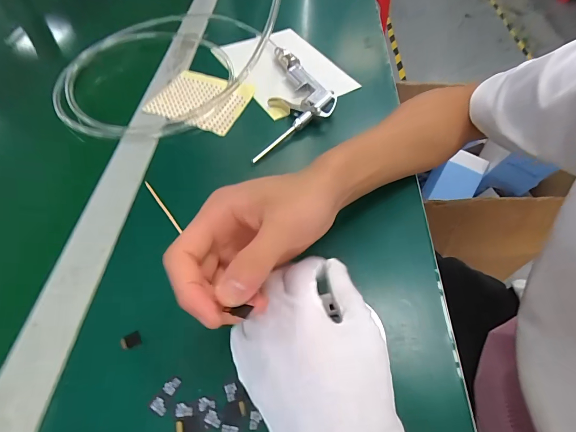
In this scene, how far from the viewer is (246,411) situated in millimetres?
228

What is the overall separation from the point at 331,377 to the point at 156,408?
0.13 m

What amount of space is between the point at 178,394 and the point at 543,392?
321 mm

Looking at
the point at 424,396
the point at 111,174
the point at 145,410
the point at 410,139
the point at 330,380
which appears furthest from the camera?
the point at 424,396

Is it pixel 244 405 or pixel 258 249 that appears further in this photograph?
pixel 244 405

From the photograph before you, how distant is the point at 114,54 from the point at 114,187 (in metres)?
0.25

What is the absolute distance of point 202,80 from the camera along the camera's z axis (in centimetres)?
45.1

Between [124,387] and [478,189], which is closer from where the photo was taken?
[124,387]

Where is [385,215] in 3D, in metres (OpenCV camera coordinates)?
(0.113, 0.000, 0.370)

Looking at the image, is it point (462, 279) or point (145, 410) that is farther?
point (462, 279)

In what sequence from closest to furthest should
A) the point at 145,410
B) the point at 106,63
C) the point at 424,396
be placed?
the point at 145,410
the point at 424,396
the point at 106,63

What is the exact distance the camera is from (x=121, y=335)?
256mm

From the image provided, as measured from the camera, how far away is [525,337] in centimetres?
31.7

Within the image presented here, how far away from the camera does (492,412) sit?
36.7cm

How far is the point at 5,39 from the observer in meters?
0.65

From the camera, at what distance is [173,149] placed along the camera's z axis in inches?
14.95

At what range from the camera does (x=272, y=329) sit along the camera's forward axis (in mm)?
203

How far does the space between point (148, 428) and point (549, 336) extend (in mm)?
349

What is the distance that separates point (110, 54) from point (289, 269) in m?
0.43

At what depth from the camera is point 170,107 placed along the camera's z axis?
420 millimetres

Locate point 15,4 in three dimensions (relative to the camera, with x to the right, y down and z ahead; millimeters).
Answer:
(-545, -424, 671)

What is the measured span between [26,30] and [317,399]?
88.8 centimetres

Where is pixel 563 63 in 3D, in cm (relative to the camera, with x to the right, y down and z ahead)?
(24.4, -13.4, 27.6)
